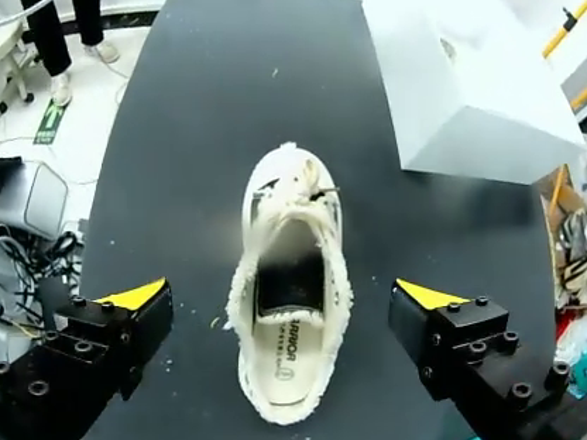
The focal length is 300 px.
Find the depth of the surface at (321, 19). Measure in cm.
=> 42.5 cm
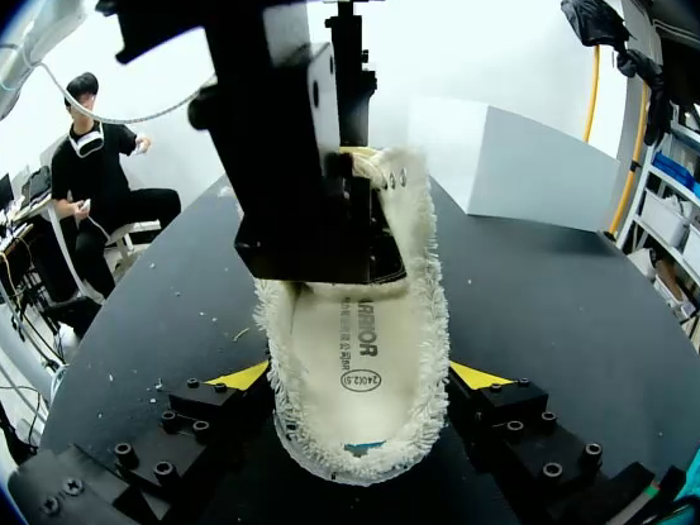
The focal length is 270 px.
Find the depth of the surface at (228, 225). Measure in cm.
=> 26.6 cm
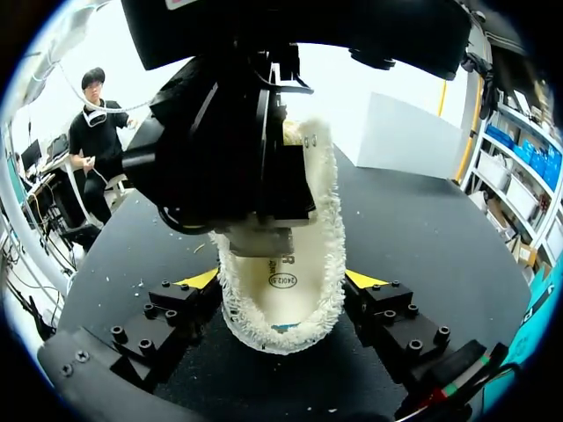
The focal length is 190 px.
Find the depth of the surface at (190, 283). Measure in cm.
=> 8.2 cm
